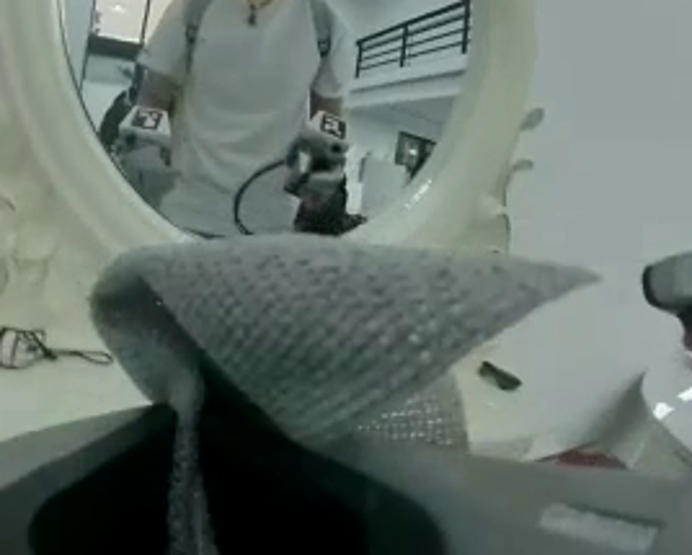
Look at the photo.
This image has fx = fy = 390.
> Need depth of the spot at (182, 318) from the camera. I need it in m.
About 0.087m.
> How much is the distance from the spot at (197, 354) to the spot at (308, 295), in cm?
The distance is about 3.2cm.
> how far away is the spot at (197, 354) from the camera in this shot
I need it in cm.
The depth is 9.2cm.
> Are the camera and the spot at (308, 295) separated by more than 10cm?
Nope
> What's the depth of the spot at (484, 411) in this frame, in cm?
Close to 45.5cm.
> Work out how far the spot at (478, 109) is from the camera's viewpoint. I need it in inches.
Roughly 17.3in.
